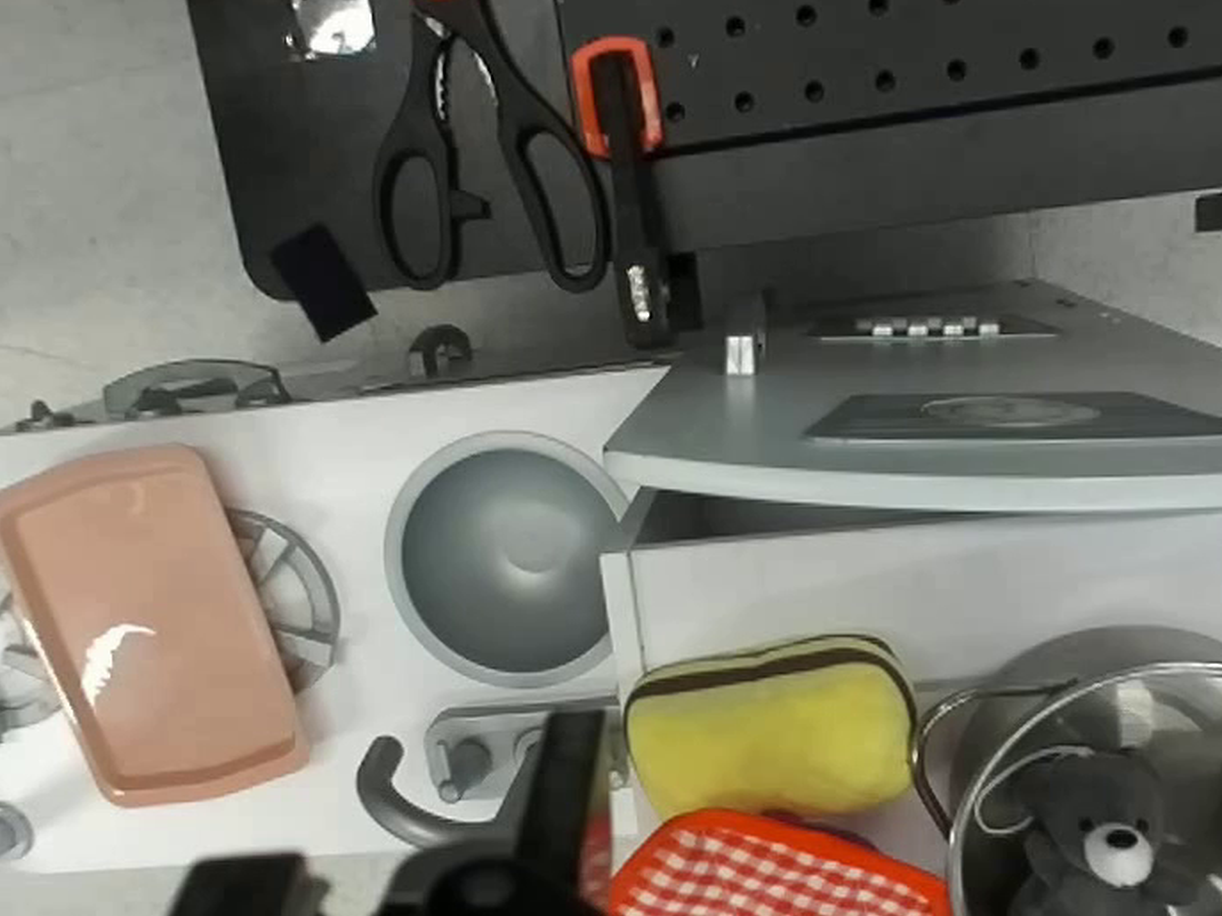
(1) Which of the image's two halves, left or right, should you print if you want the pink tray at (176, 635) out of the print?
Solution: right
(2) Suppose the picture is shown in a mirror. Does the pink tray at (176, 635) then appear on the left?
Solution: no
(3) To keep a tool well away from the yellow block at (772, 733), on which side of the grey bear at (1101, 852) should it wait, left or right in the image?
Solution: right
(4) If a tool must reach the grey bear at (1101, 852) from the side facing the yellow block at (772, 733), is that left or right, from the camera's view?
Solution: left
